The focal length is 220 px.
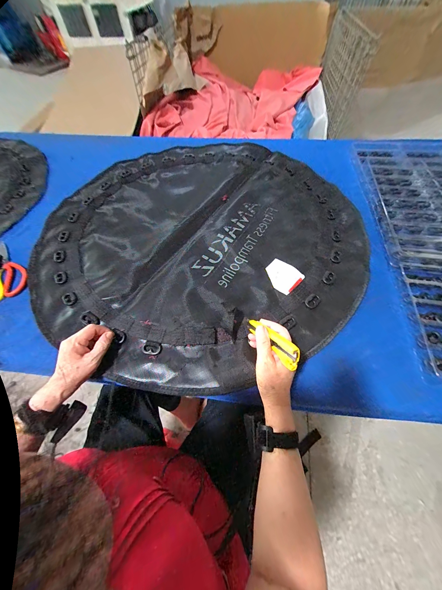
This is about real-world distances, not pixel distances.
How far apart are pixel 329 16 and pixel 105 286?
2.481 metres

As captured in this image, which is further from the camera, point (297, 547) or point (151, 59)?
point (151, 59)

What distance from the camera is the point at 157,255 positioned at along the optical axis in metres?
0.573

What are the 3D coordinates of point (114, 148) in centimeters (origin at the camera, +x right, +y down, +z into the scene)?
(-46.4, -63.8, 95.9)

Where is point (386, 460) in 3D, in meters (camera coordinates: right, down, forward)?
(0.697, 0.699, 0.930)

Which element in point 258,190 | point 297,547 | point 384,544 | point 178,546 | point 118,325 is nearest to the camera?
point 178,546

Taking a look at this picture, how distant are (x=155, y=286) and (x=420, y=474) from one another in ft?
4.202

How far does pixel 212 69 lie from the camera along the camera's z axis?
6.321 feet

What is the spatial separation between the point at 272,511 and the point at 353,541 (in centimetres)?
89.4

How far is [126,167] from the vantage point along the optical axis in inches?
31.66

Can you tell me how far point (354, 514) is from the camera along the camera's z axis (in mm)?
845

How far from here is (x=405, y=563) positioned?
771mm

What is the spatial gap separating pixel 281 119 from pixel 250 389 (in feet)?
5.914

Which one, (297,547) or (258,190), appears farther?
(258,190)

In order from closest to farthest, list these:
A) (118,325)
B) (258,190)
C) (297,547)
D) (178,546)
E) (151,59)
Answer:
1. (178,546)
2. (297,547)
3. (118,325)
4. (258,190)
5. (151,59)

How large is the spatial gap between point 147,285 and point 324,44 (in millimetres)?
2486

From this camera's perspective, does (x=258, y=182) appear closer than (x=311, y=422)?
Yes

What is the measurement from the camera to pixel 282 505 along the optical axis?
0.986 ft

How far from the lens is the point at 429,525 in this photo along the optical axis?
2.691ft

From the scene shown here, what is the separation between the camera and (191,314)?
0.490 m

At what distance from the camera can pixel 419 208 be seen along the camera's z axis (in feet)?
2.030

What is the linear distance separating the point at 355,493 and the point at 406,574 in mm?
232

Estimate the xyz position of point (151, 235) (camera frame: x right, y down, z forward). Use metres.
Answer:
(-0.197, -0.167, 0.624)
